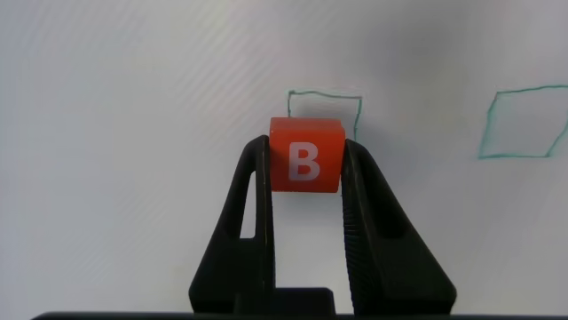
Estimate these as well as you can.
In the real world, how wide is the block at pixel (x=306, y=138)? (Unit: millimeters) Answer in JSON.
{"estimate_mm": 29}
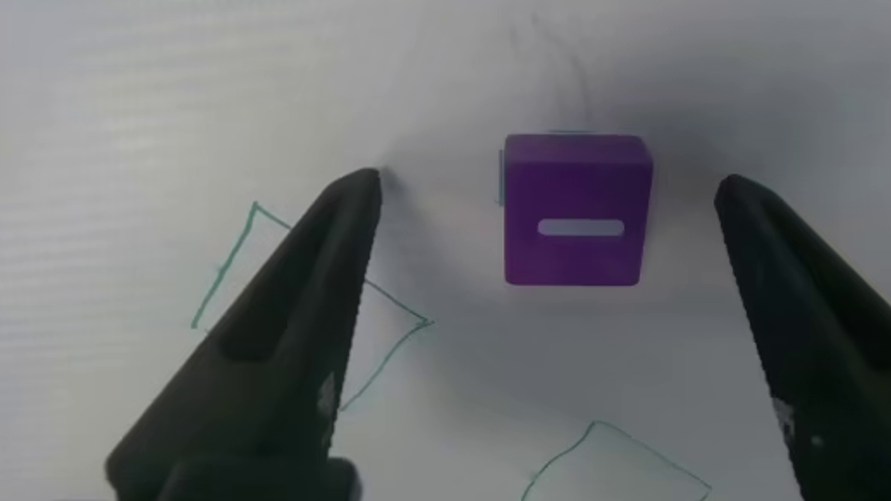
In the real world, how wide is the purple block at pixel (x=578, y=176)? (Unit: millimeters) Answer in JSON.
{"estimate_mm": 29}
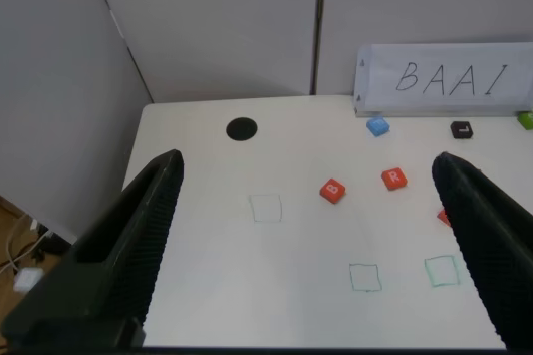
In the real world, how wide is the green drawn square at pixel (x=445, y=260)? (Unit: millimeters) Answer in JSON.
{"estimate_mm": 41}
